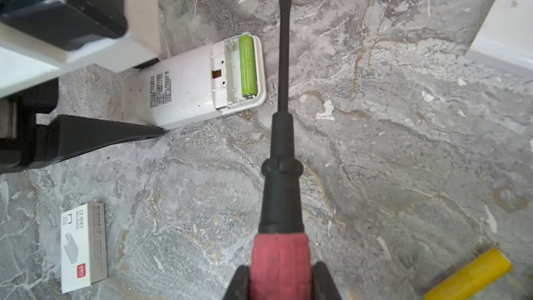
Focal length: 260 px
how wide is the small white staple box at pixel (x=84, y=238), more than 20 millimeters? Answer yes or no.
yes
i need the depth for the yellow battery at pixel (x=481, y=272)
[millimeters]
125 millimeters
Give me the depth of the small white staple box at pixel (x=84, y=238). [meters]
0.203 meters
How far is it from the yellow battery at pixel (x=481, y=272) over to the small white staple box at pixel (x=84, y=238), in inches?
10.2 inches
